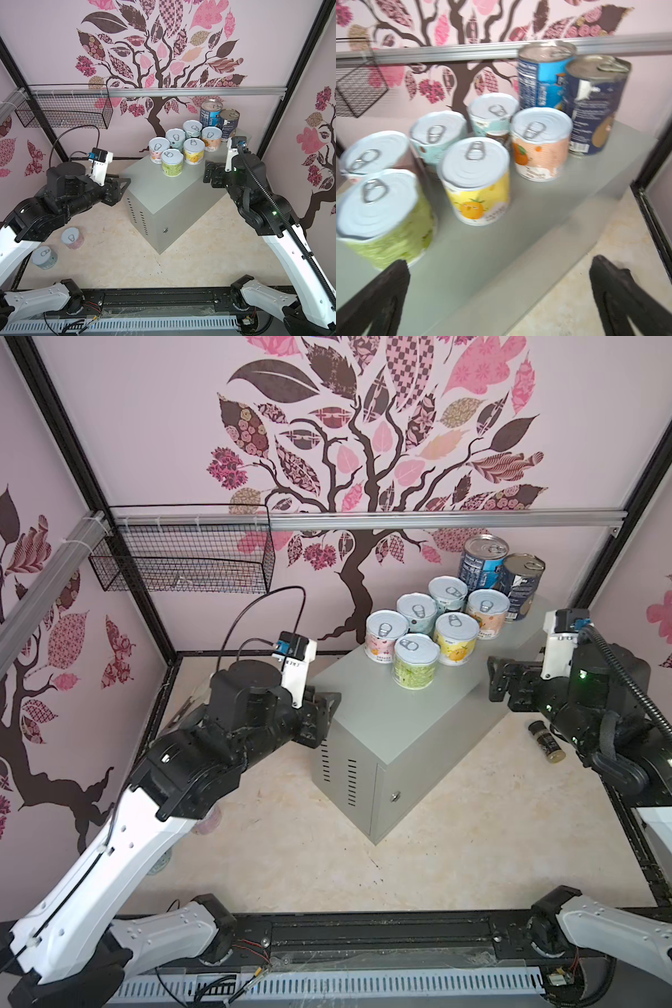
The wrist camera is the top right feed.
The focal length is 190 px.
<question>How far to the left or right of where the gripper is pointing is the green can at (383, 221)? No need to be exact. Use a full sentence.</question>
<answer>I need to move sideways to line up with the green can at (383, 221), and the move is 10 cm to the left.</answer>
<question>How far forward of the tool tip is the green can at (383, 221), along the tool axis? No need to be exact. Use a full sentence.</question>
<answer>To be level with the green can at (383, 221), the gripper must still advance 6 cm.</answer>
